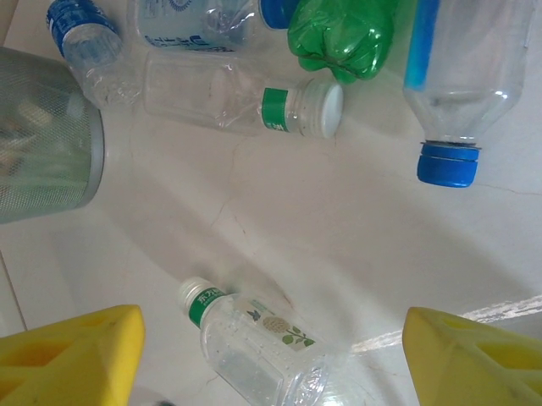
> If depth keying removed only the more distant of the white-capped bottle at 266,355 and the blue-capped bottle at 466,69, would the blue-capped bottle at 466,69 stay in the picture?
yes
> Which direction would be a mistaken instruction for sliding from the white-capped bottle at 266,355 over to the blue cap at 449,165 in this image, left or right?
left
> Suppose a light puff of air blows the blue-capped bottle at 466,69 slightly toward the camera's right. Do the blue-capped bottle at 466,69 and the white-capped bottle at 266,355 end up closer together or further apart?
further apart
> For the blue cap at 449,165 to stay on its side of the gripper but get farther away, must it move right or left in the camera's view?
right
